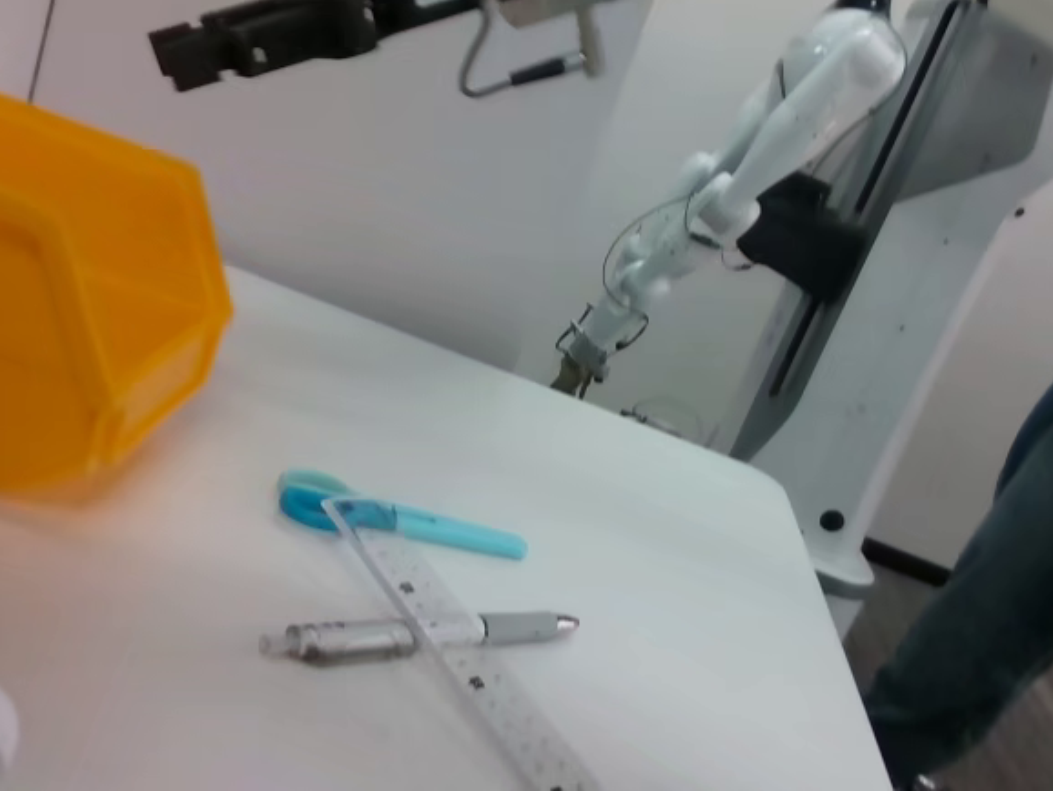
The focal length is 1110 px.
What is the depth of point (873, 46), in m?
1.76
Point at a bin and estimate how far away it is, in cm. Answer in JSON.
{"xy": [37, 336], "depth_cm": 38.9}
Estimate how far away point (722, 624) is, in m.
0.54
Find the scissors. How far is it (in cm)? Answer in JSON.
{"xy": [392, 518], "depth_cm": 50.3}
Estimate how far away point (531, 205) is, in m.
0.81
